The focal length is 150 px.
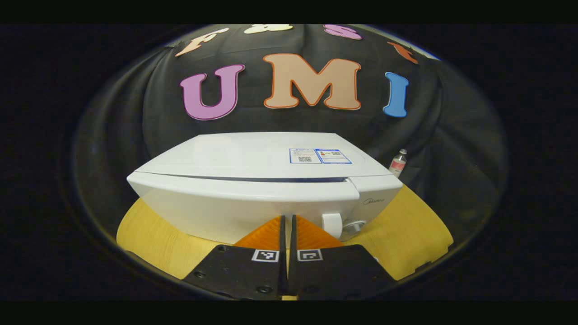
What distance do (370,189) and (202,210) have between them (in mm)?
199

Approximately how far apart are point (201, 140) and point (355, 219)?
36.3 centimetres

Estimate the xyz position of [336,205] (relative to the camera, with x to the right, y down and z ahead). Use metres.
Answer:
(0.048, 0.046, 0.136)

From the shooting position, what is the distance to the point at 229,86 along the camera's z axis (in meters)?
0.422

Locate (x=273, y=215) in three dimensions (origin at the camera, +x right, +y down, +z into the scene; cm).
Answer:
(-1.6, 6.0, 14.4)

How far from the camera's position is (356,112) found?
0.470m

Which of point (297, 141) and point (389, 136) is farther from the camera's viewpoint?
point (389, 136)

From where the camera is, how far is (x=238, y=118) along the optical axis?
0.486 metres

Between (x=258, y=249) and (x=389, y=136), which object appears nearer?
(x=258, y=249)

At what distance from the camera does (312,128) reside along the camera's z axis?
1.719ft

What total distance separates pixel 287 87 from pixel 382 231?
60.9 cm

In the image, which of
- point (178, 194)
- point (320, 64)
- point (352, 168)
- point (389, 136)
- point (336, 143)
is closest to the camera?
point (178, 194)

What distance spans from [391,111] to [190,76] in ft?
2.738

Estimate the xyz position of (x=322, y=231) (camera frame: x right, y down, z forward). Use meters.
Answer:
(0.028, 0.063, 0.107)

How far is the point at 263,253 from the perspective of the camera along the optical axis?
71mm

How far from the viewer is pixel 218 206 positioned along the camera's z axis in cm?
13.8

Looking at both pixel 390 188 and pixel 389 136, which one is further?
pixel 389 136

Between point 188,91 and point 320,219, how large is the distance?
0.668 metres

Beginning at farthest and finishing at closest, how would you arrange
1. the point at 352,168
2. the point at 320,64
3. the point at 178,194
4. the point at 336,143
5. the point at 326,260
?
the point at 320,64 > the point at 336,143 > the point at 352,168 > the point at 178,194 > the point at 326,260

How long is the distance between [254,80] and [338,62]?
0.321m

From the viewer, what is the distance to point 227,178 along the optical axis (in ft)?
0.495

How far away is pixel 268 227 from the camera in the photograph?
114mm

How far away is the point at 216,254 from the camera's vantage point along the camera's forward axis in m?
0.063
